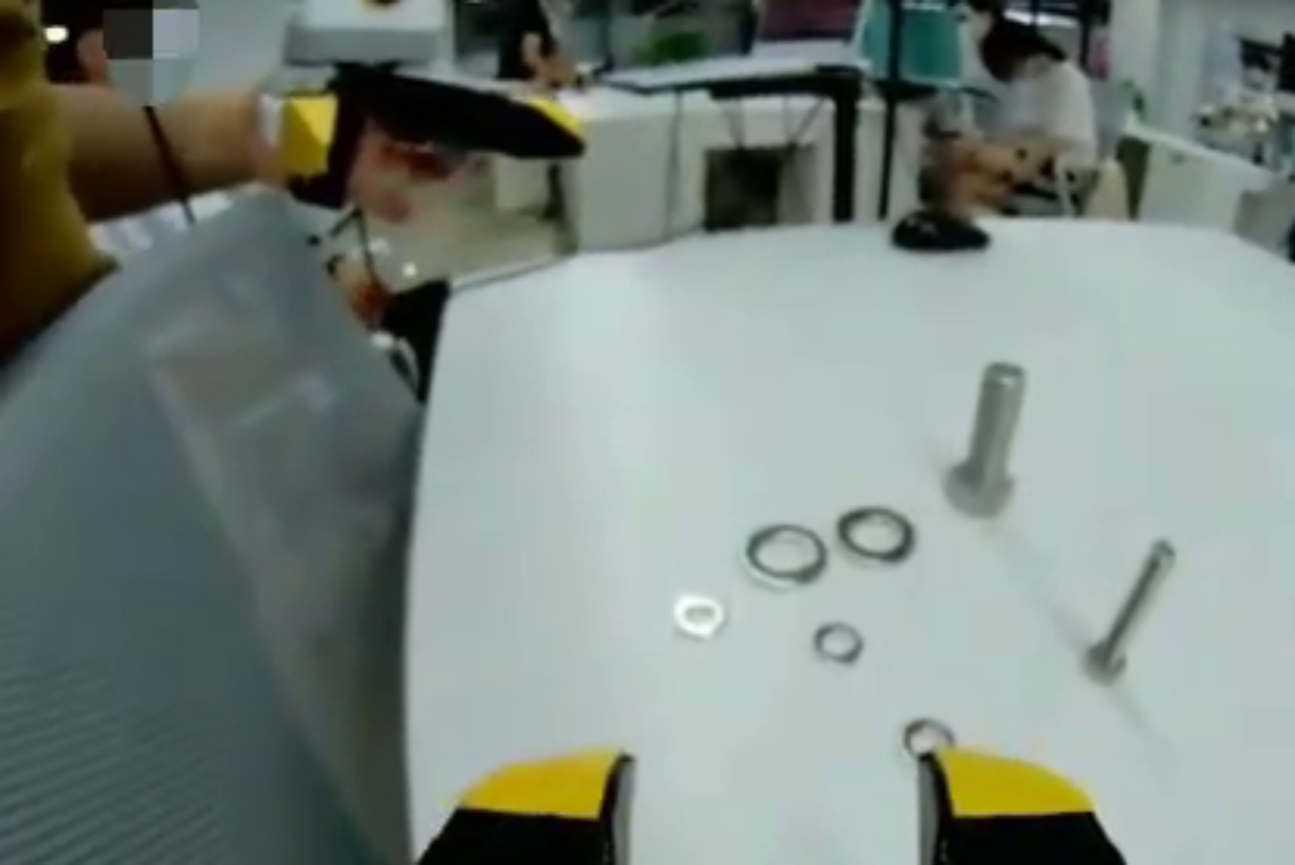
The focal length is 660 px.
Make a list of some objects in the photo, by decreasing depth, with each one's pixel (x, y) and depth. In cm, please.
- black computer mouse: [918, 232], 58.5 cm
- silver metal bolt: [981, 482], 28.2 cm
- silver metal washer: [881, 535], 27.7 cm
- silver metal washer: [778, 554], 26.7 cm
- silver metal washer: [700, 616], 24.1 cm
- silver metal washer: [837, 641], 23.0 cm
- silver metal bolt: [1106, 657], 20.9 cm
- silver metal washer: [922, 738], 19.6 cm

